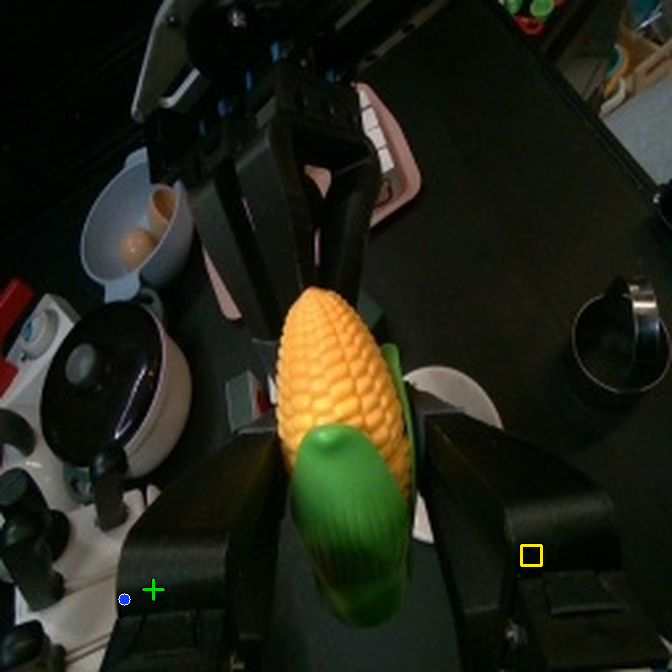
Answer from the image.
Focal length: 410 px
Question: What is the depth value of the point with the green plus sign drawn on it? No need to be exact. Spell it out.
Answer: Seven centimetres.

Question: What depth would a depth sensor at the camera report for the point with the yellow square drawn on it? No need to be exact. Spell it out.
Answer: Seven centimetres.

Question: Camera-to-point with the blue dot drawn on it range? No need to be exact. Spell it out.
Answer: Seven centimetres.

